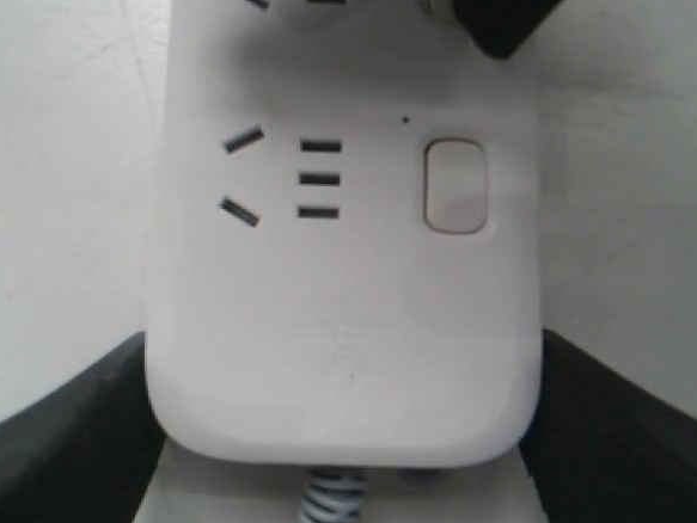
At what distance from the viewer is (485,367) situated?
0.10 meters

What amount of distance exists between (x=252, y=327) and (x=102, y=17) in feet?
0.29

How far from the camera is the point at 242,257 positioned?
10.2 cm

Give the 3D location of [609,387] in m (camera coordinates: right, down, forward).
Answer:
(0.039, 0.019, 0.092)

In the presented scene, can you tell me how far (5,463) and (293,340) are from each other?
0.05 m

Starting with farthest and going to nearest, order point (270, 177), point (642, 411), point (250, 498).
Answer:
point (250, 498)
point (270, 177)
point (642, 411)

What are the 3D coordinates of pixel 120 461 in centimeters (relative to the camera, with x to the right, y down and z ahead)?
(-3.2, 2.8, 8.4)

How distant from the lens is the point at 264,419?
0.328 feet

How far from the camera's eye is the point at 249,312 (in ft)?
0.33

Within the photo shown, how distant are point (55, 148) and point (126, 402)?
0.236ft

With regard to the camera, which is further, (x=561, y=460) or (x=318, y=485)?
(x=318, y=485)

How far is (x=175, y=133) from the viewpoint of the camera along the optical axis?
0.347ft

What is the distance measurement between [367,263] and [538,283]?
0.107ft

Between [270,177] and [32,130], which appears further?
[32,130]

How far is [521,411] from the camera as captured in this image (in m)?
0.10

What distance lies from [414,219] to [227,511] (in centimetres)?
7.3

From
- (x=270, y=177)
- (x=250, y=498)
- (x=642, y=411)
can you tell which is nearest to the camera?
(x=642, y=411)

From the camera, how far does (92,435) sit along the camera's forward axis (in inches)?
3.09

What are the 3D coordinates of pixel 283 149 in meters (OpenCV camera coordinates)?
(-0.012, -0.020, 0.107)

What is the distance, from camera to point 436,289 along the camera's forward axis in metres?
0.11

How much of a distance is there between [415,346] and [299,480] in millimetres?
45

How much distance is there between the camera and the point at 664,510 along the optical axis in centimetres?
6.3

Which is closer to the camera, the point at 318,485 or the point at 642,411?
the point at 642,411
